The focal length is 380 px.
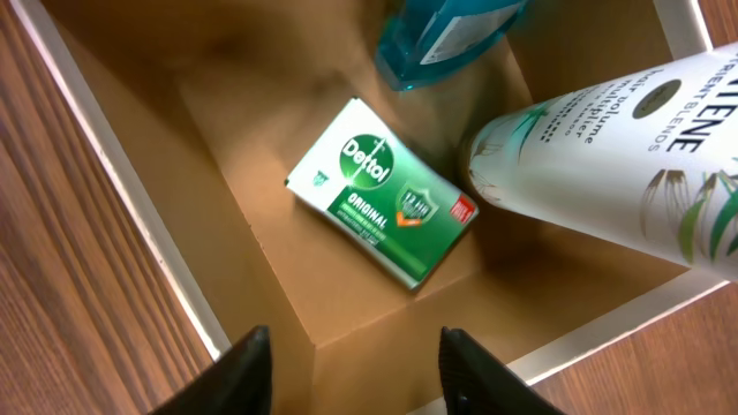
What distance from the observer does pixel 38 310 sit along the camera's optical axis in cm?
21.0

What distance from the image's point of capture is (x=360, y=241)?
0.634 ft

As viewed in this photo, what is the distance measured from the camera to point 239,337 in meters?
0.131

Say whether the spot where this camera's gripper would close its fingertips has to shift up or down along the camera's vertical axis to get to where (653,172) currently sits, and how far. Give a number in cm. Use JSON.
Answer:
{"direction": "up", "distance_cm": 4.2}

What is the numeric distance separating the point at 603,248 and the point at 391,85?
13.6cm

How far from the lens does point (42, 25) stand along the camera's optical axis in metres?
0.105

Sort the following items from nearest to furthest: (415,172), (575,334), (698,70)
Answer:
(698,70), (575,334), (415,172)

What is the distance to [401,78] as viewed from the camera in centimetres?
18.6

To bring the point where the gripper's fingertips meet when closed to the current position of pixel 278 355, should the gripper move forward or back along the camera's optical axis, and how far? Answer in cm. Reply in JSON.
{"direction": "forward", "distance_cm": 6.5}

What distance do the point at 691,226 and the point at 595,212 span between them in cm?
2.8

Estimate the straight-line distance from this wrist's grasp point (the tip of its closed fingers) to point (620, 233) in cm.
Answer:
7.2

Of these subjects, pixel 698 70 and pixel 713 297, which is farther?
pixel 713 297

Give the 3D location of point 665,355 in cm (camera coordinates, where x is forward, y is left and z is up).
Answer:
(24.3, -19.7, -9.8)

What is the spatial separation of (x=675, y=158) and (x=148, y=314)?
24.5 cm

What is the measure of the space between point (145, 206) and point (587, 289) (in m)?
0.170

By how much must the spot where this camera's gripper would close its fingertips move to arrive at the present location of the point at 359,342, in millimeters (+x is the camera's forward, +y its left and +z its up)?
(114, 3, -42)

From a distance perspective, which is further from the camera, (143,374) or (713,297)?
(713,297)

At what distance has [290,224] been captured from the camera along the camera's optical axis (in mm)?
214

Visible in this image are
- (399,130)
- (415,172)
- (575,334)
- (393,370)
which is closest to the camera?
(575,334)

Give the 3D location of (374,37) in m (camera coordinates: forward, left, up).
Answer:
(0.208, -0.005, 0.094)

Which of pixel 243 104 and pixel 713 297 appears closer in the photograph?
pixel 243 104

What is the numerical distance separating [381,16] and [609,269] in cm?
17.1

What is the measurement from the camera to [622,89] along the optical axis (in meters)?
0.107

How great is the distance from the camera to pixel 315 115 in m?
0.209

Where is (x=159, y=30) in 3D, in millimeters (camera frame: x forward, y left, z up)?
(165, 92, 78)

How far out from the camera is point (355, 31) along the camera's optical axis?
207 millimetres

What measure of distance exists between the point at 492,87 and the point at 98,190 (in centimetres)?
23.0
